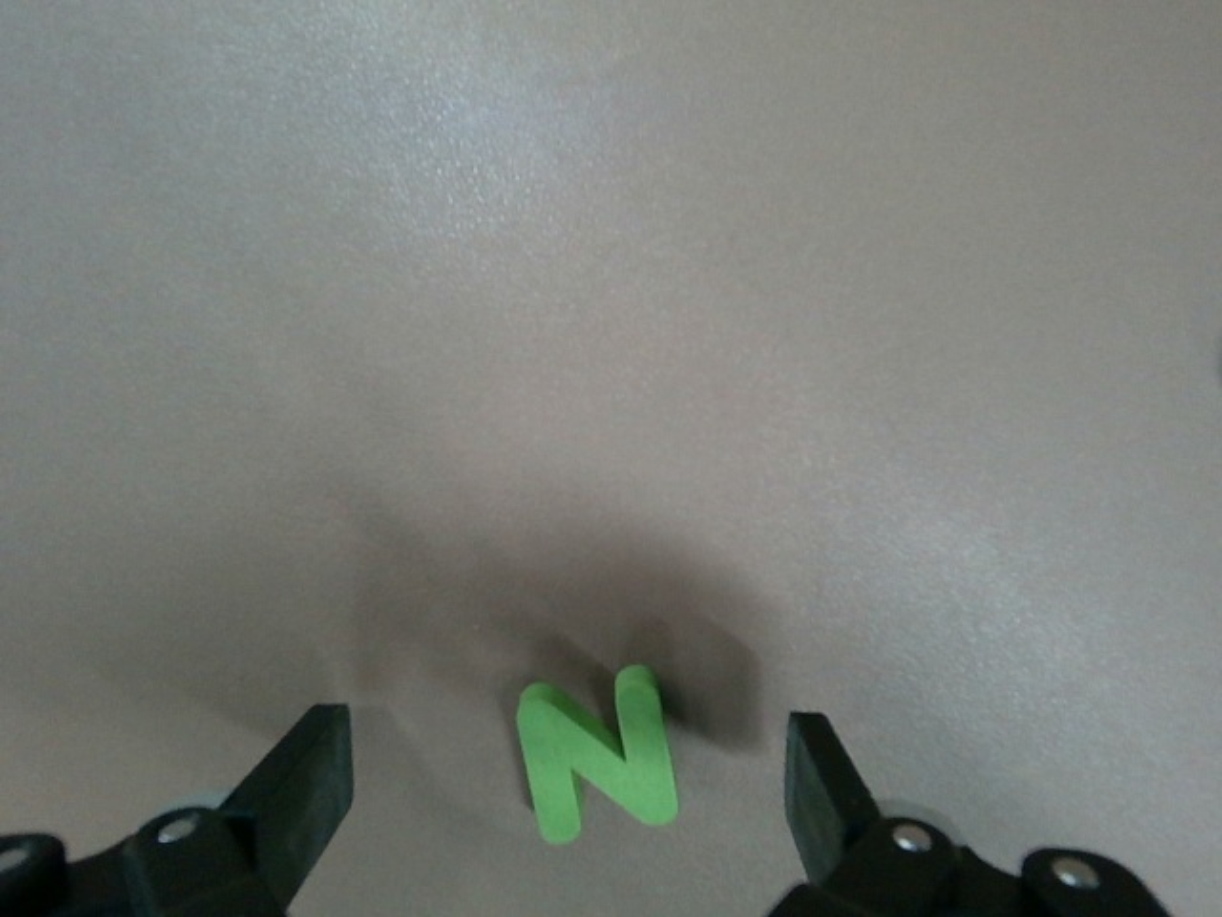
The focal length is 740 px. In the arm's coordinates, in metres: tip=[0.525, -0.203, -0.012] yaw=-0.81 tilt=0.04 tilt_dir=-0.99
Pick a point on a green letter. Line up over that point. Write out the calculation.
Green letter: at (569, 746)
Where the gripper would land: (570, 746)
Gap right in the picture ~ 0.001 m
Gap up in the picture ~ 0.005 m
Picture right, in the arm's axes = (cos(yaw), sin(yaw)) = (cos(-0.81), sin(-0.81)) = (0.689, -0.724)
Picture up, in the arm's axes = (-sin(yaw), cos(yaw)) = (0.724, 0.689)
Move = gap right * picture right + gap up * picture up = 0.001 * (0.689, -0.724) + 0.005 * (0.724, 0.689) = (0.004, 0.003) m
Goal = tip + move = (0.525, -0.203) + (0.004, 0.003) = (0.529, -0.200) m
Distance to move = sqrt(0.004**2 + 0.003**2) = 0.005 m
Lined up to begin with (within 0.02 m)? 0.005 < 0.02, so yes
